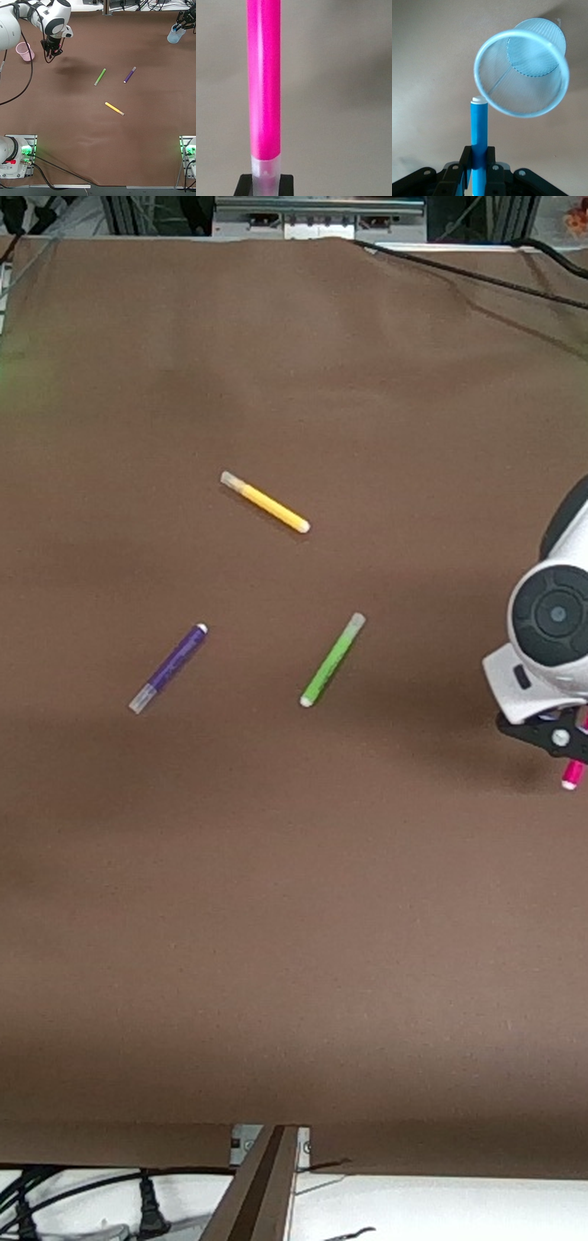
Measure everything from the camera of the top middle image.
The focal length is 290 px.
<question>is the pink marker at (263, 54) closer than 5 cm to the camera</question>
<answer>no</answer>
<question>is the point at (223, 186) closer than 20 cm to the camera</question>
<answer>no</answer>
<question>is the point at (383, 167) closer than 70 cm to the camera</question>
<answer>yes</answer>
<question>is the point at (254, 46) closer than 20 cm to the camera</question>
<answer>yes</answer>
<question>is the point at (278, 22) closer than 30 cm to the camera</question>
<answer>yes</answer>
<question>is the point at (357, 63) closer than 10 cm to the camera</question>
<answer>no</answer>
